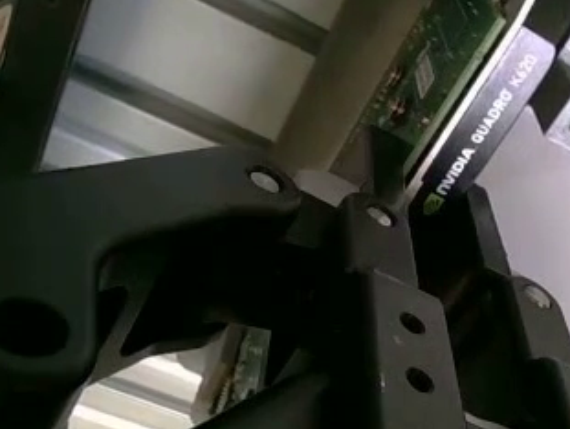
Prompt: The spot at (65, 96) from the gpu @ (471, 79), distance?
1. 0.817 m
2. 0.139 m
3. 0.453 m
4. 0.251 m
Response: 2

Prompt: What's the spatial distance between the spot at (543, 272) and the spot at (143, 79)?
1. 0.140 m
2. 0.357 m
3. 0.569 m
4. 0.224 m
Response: 1

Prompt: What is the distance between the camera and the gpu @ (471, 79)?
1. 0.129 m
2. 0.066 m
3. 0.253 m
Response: 1

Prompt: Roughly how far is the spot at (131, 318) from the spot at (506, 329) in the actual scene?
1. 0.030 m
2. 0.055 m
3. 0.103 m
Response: 2

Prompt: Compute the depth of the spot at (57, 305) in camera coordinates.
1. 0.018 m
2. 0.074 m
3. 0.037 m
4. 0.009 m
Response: 2

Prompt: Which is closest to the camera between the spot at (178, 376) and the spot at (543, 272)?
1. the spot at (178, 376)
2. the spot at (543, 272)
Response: 2

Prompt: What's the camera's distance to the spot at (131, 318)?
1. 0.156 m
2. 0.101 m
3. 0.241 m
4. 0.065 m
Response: 2

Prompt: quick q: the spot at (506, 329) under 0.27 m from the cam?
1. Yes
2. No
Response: 1

